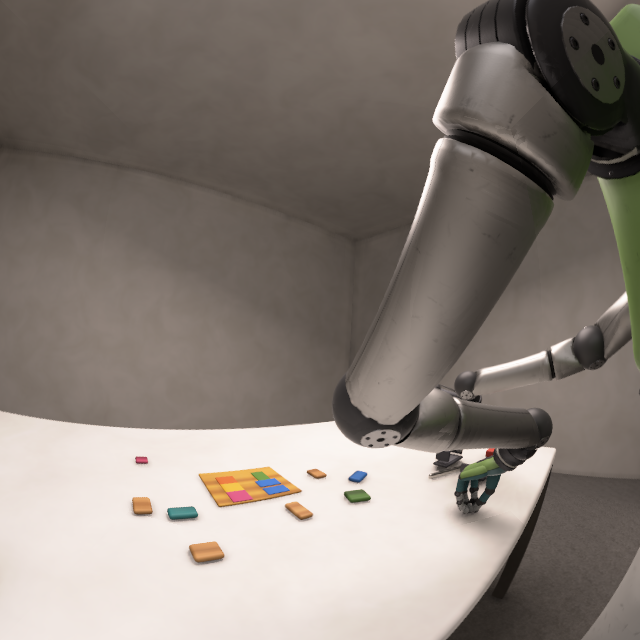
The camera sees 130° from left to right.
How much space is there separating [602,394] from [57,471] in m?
3.28

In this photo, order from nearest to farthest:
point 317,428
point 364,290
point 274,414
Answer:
point 317,428 < point 274,414 < point 364,290

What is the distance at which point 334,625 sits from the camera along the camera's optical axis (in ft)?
0.61

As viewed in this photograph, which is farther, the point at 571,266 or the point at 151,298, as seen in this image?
the point at 151,298

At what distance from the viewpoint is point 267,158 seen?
2457 millimetres

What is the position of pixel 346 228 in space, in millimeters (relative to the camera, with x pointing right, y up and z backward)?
(390, 1345, -3989)

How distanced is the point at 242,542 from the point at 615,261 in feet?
10.42

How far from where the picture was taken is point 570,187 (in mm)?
100

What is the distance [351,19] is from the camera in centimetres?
95.7

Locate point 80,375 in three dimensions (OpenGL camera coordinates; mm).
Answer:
(-2375, -550, -2051)

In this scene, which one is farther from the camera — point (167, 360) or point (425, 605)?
point (167, 360)

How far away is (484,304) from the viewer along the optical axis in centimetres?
16.4

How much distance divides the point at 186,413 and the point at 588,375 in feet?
13.22

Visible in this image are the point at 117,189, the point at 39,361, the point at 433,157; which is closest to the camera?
the point at 433,157

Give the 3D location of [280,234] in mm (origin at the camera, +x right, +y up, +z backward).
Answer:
(-523, 1132, -3598)

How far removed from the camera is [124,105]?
4.844 ft

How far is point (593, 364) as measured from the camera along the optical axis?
0.38 m

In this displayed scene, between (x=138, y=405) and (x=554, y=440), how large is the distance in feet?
13.49

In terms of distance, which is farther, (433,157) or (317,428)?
(317,428)

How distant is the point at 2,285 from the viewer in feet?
4.92

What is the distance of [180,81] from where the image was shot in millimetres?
1384

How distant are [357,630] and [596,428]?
110.68 inches

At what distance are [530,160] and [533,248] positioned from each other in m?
3.03
